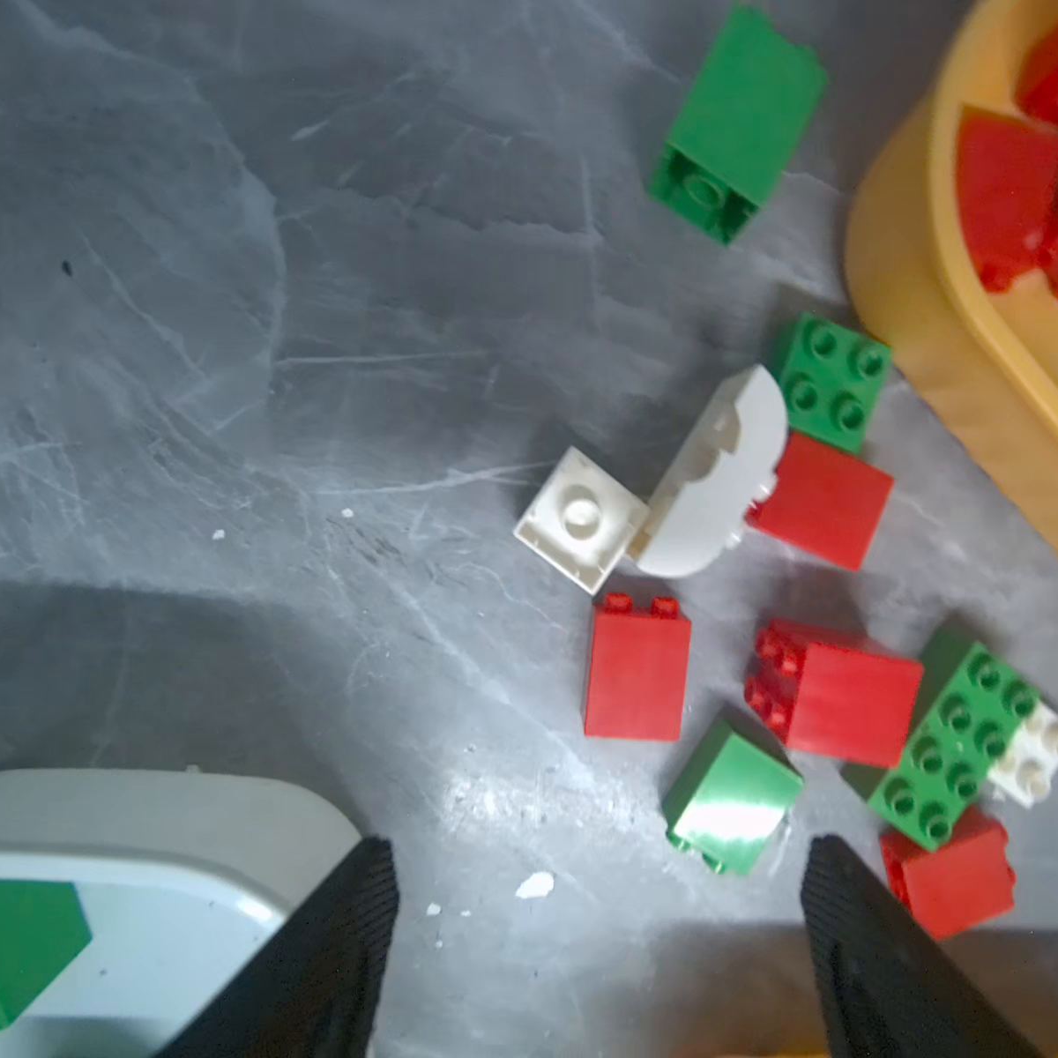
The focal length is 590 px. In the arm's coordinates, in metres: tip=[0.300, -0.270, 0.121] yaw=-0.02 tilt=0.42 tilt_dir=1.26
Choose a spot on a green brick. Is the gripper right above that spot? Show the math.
Green brick: pixel (733, 796)
Where the gripper would land: (565, 671)
Gap right in the picture ~ 0.056 m
Gap up in the picture ~ -0.038 m
Picture right, in the arm's axes = (cos(yaw), sin(yaw)) = (cos(-0.02), sin(-0.02)) = (1.000, -0.020)
Picture up, in the arm's axes = (-sin(yaw), cos(yaw)) = (0.020, 1.000)
Move = gap right * picture right + gap up * picture up = 0.056 * (1.000, -0.020) + (-0.038) * (0.020, 1.000) = (0.055, -0.039) m
New position = tip + move = (0.300, -0.270) + (0.055, -0.039) = (0.355, -0.309) m
Length of the move = sqrt(0.055**2 + (-0.039)**2) = 0.067 m
Lined up (within 0.02 m)? 0.067 >= 0.02, so no
